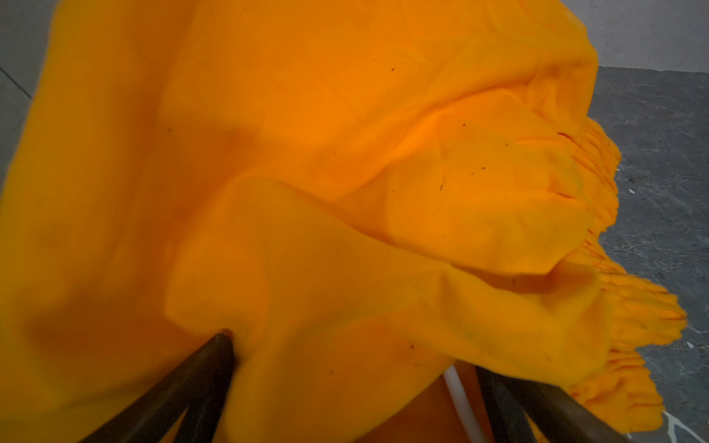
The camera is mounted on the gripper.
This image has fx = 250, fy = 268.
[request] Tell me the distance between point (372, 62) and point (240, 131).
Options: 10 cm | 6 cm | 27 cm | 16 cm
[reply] 6 cm
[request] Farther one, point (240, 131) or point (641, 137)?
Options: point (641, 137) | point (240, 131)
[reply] point (641, 137)
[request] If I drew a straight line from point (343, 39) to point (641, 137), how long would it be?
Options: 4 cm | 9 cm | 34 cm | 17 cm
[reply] 34 cm
